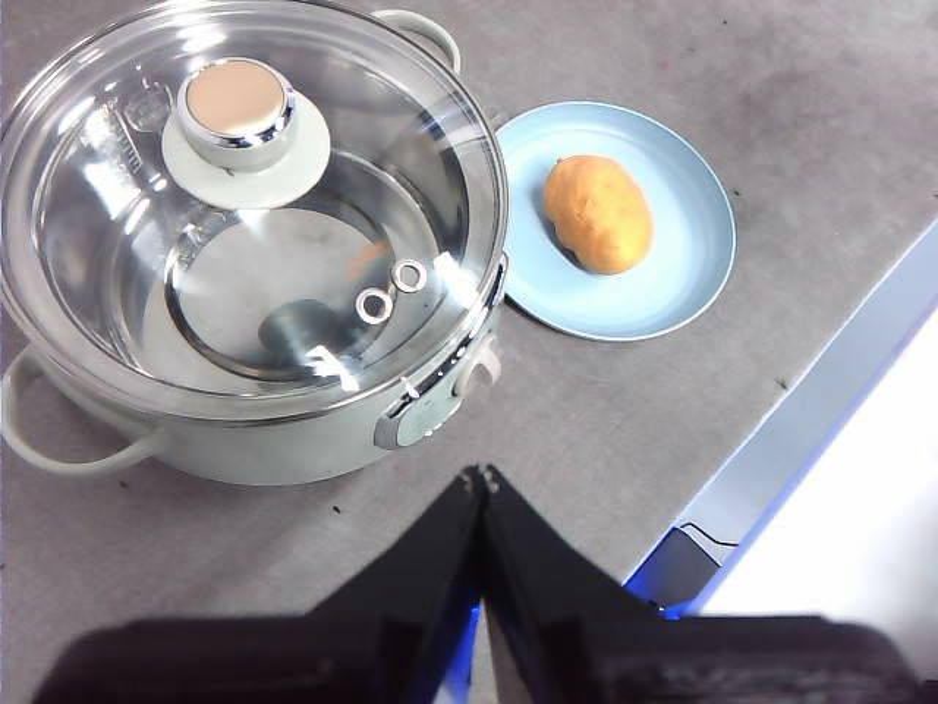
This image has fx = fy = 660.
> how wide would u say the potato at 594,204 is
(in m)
I'd estimate 0.06 m.
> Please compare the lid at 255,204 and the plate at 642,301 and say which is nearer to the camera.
the lid
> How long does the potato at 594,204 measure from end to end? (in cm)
Roughly 9 cm at its longest.
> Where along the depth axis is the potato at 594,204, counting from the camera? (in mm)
443 mm.
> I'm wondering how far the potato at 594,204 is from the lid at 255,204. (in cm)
That's roughly 23 cm.
